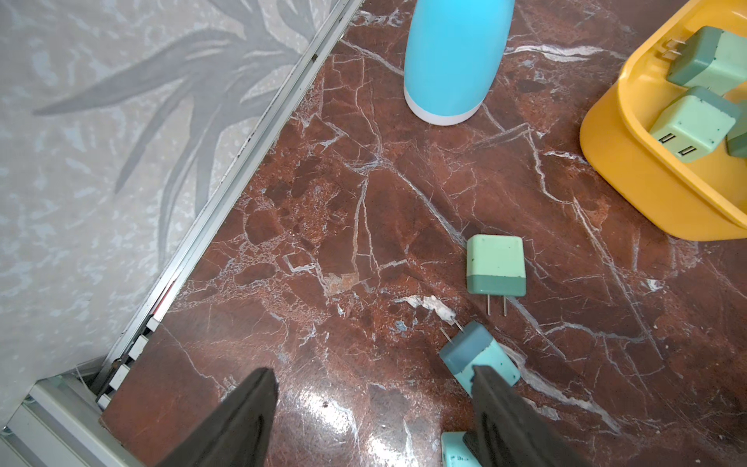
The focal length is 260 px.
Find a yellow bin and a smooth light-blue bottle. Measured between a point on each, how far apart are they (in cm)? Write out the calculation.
Yellow bin: pixel (660, 188), depth: about 19.8 cm
Smooth light-blue bottle: pixel (457, 37), depth: about 18.4 cm
Offset across the image: about 18.6 cm
Depth offset = 19.8 - 18.4 = 1.4 cm
Distance = sqrt(offset across the image^2 + depth offset^2) = sqrt(18.6^2 + 1.4^2) = 18.7 cm
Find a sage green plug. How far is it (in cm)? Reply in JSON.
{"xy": [496, 269], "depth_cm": 21.0}
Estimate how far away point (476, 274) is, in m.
0.21
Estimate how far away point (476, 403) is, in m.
0.09
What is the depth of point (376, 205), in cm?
25.5
